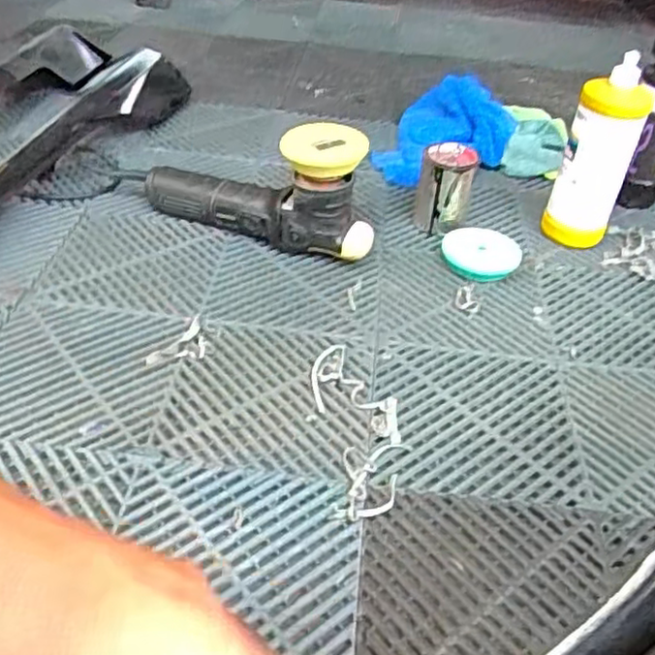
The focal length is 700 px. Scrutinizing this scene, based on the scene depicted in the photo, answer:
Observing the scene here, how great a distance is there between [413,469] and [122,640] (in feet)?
1.470

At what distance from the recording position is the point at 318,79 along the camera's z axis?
141.1 centimetres

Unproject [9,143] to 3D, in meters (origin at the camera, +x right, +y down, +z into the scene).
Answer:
(-0.488, -0.281, 1.071)

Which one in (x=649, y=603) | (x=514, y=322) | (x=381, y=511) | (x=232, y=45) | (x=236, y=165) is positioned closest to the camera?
(x=649, y=603)

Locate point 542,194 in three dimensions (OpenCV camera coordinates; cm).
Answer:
(32.6, -20.3, 106.2)

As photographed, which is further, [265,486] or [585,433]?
[585,433]

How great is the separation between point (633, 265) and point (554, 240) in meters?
0.105

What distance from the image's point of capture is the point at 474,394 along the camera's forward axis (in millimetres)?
716

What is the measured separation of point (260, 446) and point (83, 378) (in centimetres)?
19.5

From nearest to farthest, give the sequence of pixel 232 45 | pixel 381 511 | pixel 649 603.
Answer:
1. pixel 649 603
2. pixel 381 511
3. pixel 232 45

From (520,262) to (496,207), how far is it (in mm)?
167

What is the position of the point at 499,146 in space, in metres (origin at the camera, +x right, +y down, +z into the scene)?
(0.267, -0.280, 1.084)

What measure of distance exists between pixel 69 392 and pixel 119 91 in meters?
0.671

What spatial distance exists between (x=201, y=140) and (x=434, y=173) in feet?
1.309

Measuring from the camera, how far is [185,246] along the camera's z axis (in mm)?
892

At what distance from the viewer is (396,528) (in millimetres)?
588

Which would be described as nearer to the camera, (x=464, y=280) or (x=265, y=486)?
(x=265, y=486)

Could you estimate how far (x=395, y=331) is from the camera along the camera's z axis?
2.565ft

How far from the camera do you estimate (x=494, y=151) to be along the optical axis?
1.084 metres

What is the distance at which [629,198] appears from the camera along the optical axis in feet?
3.364

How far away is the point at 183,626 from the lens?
0.219 metres

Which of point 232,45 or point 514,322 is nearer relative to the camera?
point 514,322

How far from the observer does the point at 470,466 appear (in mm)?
642
